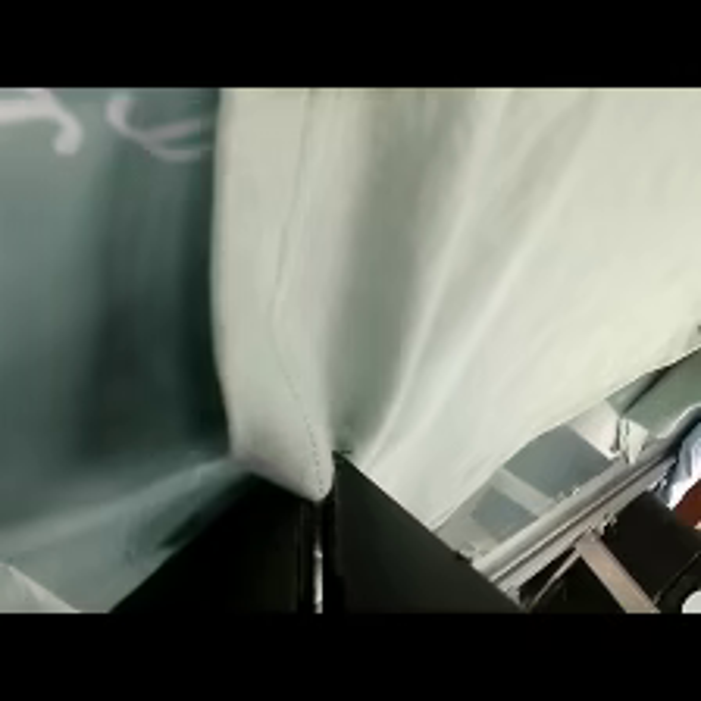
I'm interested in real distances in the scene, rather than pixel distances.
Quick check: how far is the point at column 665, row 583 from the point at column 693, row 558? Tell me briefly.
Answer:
3.3 centimeters
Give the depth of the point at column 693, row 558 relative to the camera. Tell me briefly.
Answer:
Roughly 65.6 centimeters.
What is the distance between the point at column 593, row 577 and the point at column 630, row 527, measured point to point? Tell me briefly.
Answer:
5.8 centimeters or so.
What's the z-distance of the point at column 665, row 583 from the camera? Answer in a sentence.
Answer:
It's roughly 65.3 centimeters from the lens.
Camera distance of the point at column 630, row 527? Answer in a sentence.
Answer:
It's 68.7 centimeters away.
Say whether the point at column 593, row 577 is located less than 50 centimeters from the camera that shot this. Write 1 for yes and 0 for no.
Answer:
0
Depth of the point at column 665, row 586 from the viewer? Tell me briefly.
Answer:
Around 65.2 centimeters.
